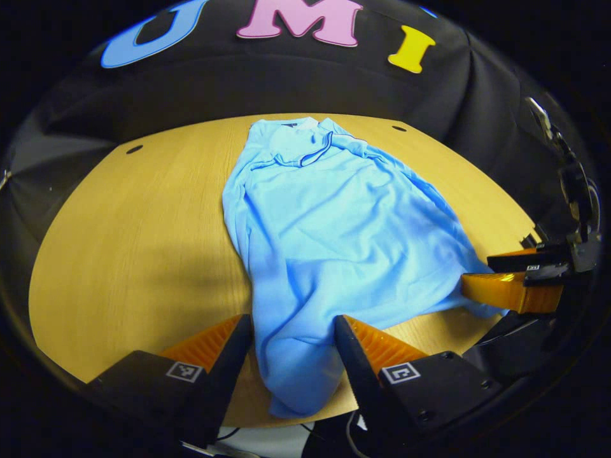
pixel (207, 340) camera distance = 91 mm
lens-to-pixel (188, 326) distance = 126 mm
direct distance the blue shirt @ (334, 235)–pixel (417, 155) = 375 mm
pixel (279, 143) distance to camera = 347 mm
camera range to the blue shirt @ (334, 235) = 206 mm
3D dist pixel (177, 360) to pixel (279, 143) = 378 mm
